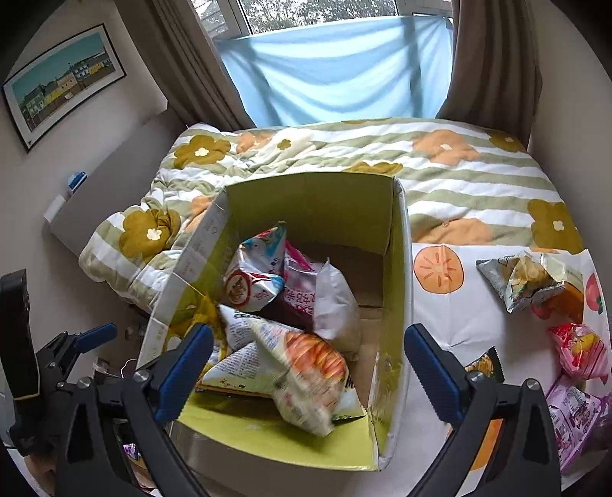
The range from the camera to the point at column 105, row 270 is 634 millimeters.
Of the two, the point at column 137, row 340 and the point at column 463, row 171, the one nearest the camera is the point at column 463, row 171.
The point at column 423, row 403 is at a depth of 208 millimeters.
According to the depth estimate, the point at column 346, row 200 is 291 millimeters from the camera.
